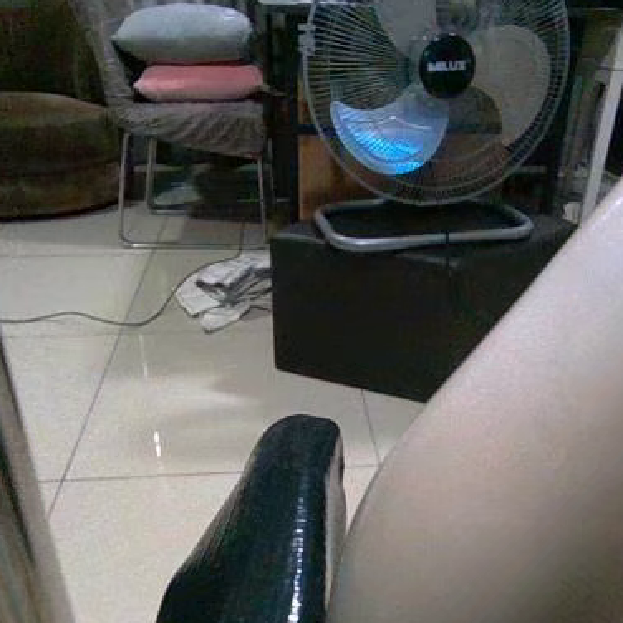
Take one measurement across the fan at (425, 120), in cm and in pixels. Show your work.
True size ≈ 38.4 cm
Edges: (313, 120), (549, 120)
Size in the image = 549 - 313 = 236 px
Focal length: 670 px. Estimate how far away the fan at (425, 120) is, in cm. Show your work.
Depth = focal length × true size / size in the image = 670 × 38.4 / 236 = 109.0 cm
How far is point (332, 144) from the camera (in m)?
1.072
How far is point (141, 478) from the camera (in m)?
1.029
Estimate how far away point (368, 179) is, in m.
1.092
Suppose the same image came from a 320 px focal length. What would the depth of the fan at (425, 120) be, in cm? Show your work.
Depth = focal length × true size / size in the image = 320 × 38.4 / 236 = 52.1 cm
